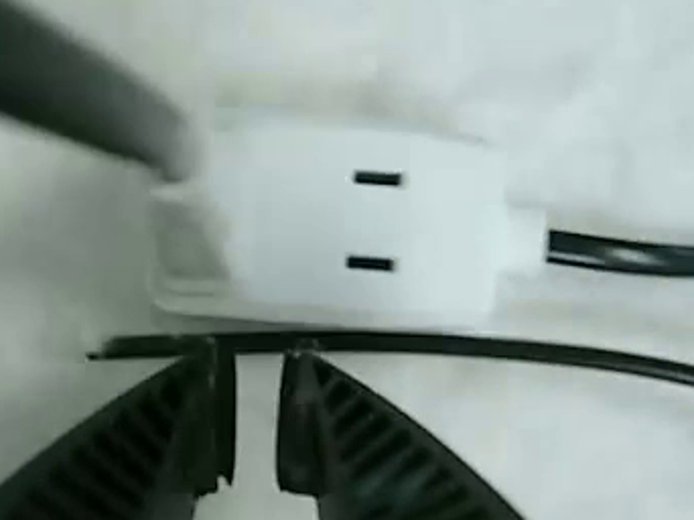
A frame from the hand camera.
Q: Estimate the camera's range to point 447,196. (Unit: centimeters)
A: 15.4 cm from the camera.
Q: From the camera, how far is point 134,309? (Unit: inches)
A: Roughly 6.1 in from the viewpoint.
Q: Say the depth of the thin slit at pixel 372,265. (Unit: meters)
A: 0.153 m or so.
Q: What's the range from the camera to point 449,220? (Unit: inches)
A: Close to 6.0 in.
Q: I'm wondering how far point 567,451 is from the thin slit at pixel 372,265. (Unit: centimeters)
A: Just about 4.4 cm.
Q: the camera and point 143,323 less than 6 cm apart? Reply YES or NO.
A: NO.
